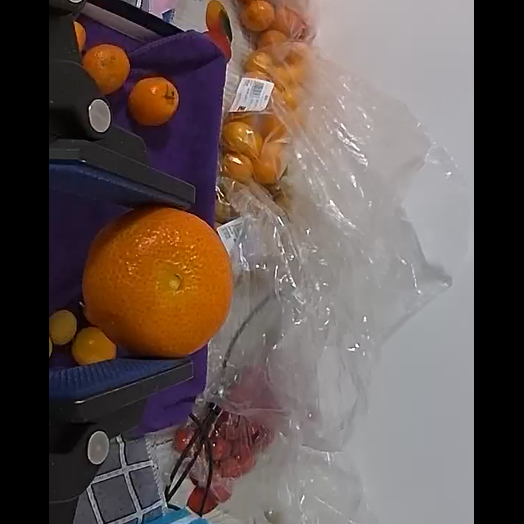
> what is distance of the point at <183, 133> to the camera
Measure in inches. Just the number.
15.4
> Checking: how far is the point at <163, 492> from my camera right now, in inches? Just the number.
14.3
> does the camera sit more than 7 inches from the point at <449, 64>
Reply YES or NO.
YES
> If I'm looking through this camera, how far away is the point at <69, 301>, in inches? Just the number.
12.0
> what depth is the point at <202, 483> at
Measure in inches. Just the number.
15.3
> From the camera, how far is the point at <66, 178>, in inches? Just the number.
3.1
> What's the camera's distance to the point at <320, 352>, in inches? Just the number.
12.8
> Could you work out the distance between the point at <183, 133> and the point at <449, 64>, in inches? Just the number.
11.5
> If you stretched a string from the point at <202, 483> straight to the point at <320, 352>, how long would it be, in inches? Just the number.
7.5
